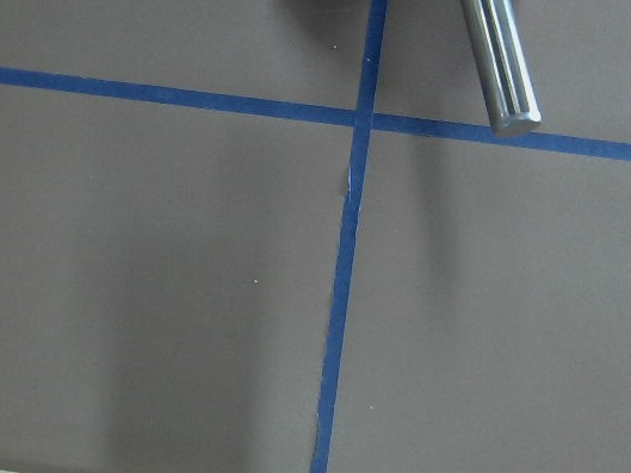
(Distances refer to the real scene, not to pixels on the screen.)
Distance between point (35,337) and point (564,442) please
No need to be exact. Tell me briefly. -> About 0.32m.
Between point (396,60) and point (587,89), what's the distance? No need to be exact. Tell me briefly. -> Looks like 0.12m.
Estimate how far from the lens point (398,360) is. No need to be exact. Tell me briefly. -> The camera is 0.33m from point (398,360).
Camera-to-point (396,60) range? No need to be exact. Tell me briefly. -> Looks like 0.33m.
